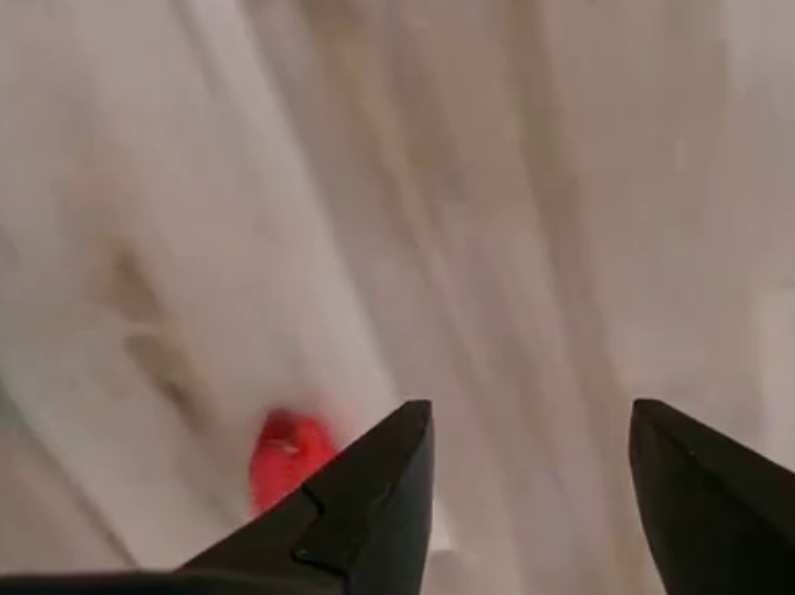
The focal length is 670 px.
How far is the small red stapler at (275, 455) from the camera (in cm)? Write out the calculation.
Actual size ≈ 2.3 cm
Edge pixels: (247, 479), (320, 419)
Size in pixels = √((320 − 247)² + (479 − 419)²) = 94 px
Depth = focal length × actual size ÷ size in pixels = 670 × 2.3 ÷ 94 = 16.4 cm
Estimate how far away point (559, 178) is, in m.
0.141
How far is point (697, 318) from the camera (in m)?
0.157
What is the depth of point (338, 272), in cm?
15.0
